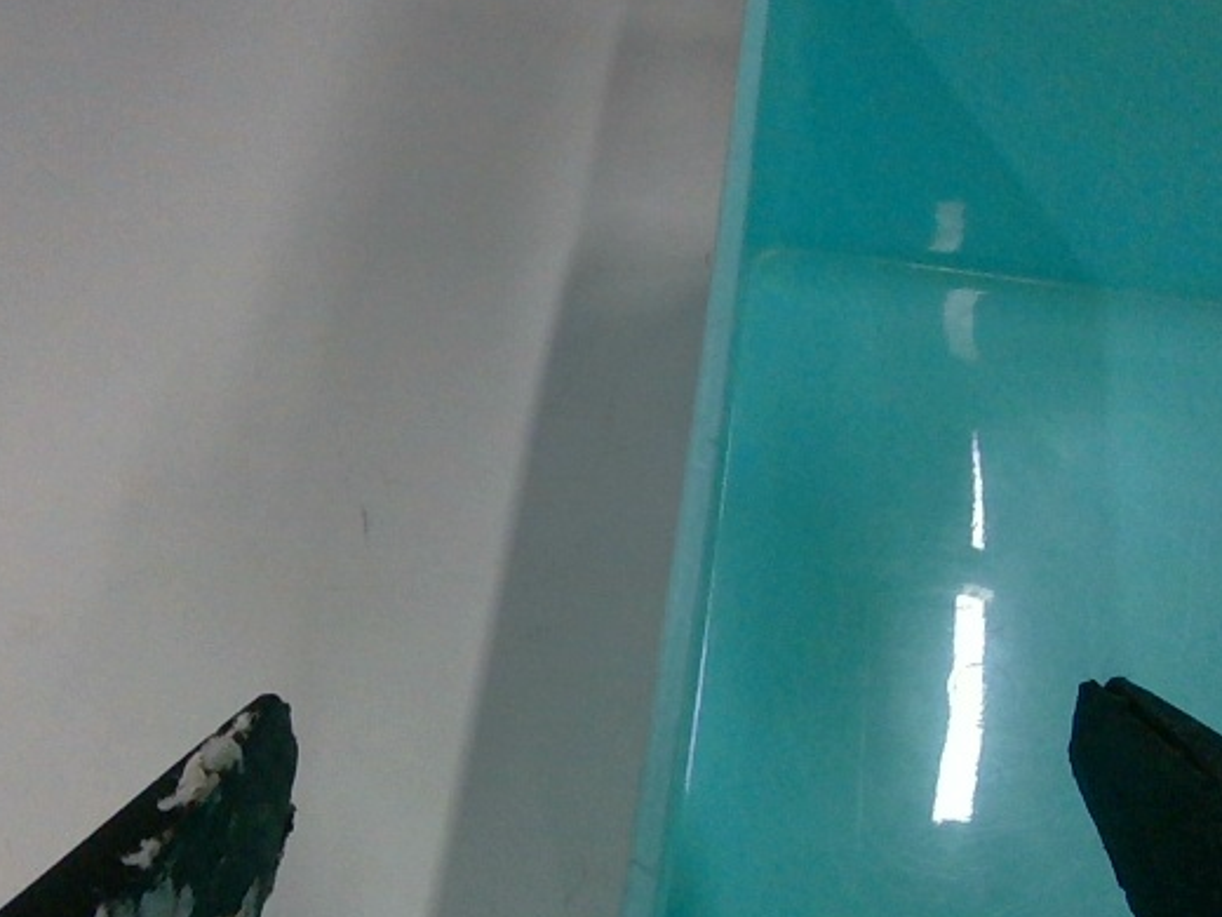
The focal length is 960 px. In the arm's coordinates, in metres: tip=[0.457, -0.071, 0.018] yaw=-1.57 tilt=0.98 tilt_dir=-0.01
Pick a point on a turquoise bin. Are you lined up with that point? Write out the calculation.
Turquoise bin: at (1016, 454)
Going straight down, the gripper lands at: (682, 755)
Offset right in the picture ≈ 0.092 m
Offset up in the picture ≈ 0.086 m
Picture right, in the arm's axes = (cos(yaw), sin(yaw)) = (cos(-1.57), sin(-1.57)) = (0.001, -1.000)
Picture up, in the arm's axes = (-sin(yaw), cos(yaw)) = (1.000, 0.001)
Move = offset right * picture right + offset up * picture up = 0.092 * (0.001, -1.000) + 0.086 * (1.000, 0.001) = (0.086, -0.092) m
Goal = tip + move = (0.457, -0.071) + (0.086, -0.092) = (0.543, -0.163) m
Distance to move = sqrt(0.086^2 + (-0.092)^2) = 0.126 m
Lined up (within 0.02 m)? 0.126 >= 0.02, so no
